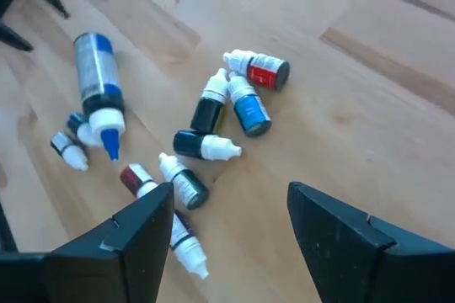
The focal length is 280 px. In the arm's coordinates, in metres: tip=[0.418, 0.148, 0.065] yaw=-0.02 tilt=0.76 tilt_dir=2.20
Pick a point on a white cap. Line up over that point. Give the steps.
White cap: at (218, 148)
Where the gripper would land: (286, 203)
Gap right in the image ≈ -0.039 m
Gap up in the image ≈ 0.036 m
Image right, in the arm's axes = (cos(yaw), sin(yaw)) = (cos(-0.02), sin(-0.02)) = (1.000, -0.020)
Image up, in the arm's axes = (-sin(yaw), cos(yaw)) = (0.020, 1.000)
Move = gap right × image right + gap up × image up = -0.039 × (1.000, -0.020) + 0.036 × (0.020, 1.000) = (-0.038, 0.037) m
Target = tip + move = (0.418, 0.148) + (-0.038, 0.037) = (0.380, 0.185) m
Length of the move = √((-0.038)² + 0.037²) = 0.053 m
Lined up before moving (within 0.02 m)? 0.053 ≥ 0.02, so no
